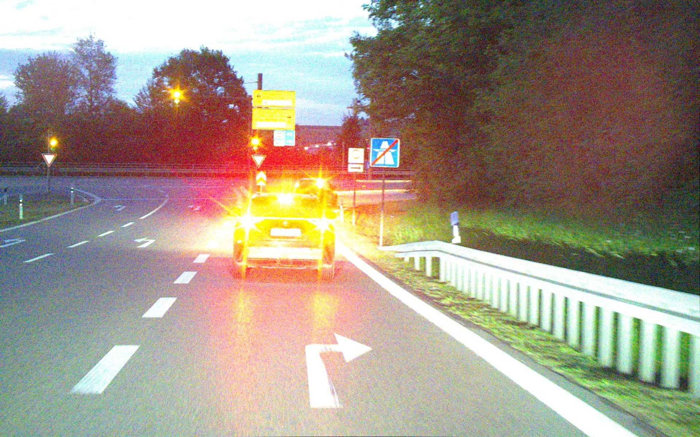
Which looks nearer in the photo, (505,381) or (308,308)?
(505,381)

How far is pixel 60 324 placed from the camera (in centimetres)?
1481

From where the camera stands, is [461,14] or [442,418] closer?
[442,418]

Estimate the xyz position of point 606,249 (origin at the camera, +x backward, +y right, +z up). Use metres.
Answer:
(-18.87, 3.91, -0.53)

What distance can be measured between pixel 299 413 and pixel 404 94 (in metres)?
33.0

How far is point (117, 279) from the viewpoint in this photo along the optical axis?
22.6 metres

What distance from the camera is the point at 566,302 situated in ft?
46.9

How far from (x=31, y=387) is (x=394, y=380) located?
298cm

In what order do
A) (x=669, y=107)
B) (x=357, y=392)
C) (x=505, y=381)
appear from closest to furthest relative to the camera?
(x=357, y=392)
(x=505, y=381)
(x=669, y=107)

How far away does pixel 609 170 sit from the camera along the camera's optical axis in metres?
22.3

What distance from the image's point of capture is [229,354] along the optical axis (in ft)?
40.0

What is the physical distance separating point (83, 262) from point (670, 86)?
13799 mm

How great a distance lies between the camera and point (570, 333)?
16.3 meters

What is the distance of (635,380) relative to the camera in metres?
11.7

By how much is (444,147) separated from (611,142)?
19.2 meters

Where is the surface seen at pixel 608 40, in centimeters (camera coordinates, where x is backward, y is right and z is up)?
(-1849, 387, 255)

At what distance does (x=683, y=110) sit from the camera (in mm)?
16544

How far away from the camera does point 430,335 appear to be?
14092 mm

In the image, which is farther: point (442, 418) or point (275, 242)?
point (275, 242)

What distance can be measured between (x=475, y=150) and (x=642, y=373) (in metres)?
26.3

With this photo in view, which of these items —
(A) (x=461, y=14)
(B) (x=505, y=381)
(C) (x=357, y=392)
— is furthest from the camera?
(A) (x=461, y=14)

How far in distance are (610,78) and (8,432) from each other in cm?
1659

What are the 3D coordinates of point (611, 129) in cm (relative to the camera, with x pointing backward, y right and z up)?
(-2429, 514, 163)
